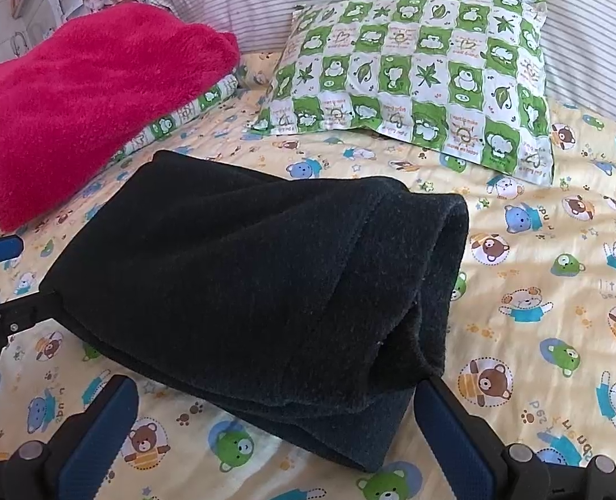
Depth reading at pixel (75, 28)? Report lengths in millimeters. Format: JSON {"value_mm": 381}
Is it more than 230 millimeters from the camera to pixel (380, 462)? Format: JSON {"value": false}
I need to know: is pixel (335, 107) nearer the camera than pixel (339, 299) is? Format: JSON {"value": false}
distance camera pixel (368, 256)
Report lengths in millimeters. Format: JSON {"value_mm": 136}
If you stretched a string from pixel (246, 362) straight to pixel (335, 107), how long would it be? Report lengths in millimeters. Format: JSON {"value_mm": 312}
